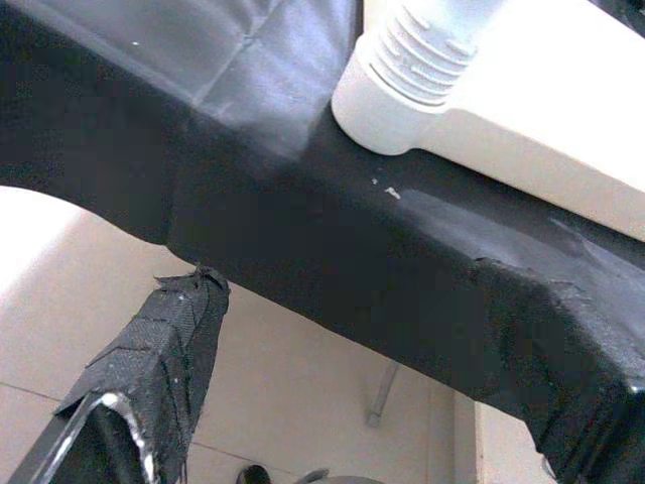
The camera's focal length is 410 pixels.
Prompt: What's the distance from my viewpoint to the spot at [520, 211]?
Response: about 0.253 m

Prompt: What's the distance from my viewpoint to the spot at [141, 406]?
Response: about 0.060 m

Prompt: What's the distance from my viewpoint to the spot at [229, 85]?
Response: about 0.199 m

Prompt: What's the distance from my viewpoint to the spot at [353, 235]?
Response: about 0.216 m

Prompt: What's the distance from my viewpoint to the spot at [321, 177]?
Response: about 0.201 m

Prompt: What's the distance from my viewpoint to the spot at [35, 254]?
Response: about 0.737 m

